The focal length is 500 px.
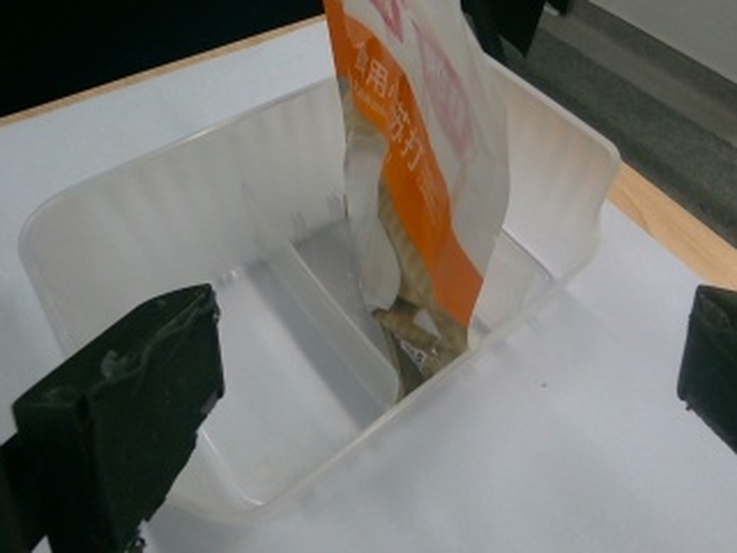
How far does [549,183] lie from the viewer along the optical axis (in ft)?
0.87

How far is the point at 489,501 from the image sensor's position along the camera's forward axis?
22.7 centimetres

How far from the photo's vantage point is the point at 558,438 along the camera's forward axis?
24.2cm

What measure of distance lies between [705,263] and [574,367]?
142 millimetres

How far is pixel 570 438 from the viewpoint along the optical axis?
0.24m

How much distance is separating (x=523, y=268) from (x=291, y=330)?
5.57 inches

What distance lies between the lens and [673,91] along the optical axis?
1.38m

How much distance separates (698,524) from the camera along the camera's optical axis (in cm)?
22.0

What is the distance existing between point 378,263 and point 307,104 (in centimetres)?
9.2

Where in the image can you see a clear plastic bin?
(160, 229)

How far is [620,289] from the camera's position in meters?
0.29

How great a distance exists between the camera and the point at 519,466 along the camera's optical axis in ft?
0.77

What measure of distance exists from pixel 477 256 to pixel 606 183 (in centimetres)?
13.8

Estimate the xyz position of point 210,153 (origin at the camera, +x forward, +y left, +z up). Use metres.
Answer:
(0.237, 0.072, 0.057)

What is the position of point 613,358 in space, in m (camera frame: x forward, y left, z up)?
(0.265, -0.135, -0.045)

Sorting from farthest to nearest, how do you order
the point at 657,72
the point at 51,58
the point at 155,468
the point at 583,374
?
the point at 657,72 > the point at 51,58 > the point at 583,374 > the point at 155,468

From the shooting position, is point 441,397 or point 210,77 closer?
point 441,397

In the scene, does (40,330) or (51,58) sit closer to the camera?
(40,330)
